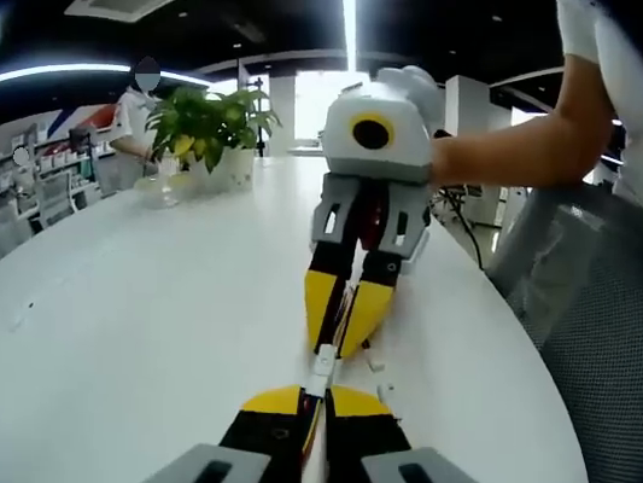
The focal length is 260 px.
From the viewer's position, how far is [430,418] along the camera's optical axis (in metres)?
0.116

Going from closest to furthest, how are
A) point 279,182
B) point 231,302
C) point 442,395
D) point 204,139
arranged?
1. point 442,395
2. point 231,302
3. point 204,139
4. point 279,182

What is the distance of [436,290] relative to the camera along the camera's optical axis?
9.78 inches

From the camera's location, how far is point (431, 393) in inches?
5.26

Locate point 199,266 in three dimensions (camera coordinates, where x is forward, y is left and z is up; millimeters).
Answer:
(281, 146, -27)

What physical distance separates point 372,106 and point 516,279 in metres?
0.270

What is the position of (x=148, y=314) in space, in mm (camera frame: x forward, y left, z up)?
(192, 163, -64)

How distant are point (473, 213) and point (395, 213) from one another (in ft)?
12.391

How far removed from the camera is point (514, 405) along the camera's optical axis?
111 mm

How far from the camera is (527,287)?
0.225 meters

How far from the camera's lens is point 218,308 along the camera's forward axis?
0.692 feet

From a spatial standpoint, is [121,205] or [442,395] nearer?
[442,395]

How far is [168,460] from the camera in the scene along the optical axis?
0.079 m

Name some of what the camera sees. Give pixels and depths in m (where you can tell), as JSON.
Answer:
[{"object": "short loose cable", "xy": [326, 362]}, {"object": "potted plant", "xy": [203, 126], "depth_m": 0.546}]

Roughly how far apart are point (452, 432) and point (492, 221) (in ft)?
13.207

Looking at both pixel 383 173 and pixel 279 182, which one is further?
pixel 279 182

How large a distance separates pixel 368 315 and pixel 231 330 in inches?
4.40

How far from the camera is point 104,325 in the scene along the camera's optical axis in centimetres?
16.8
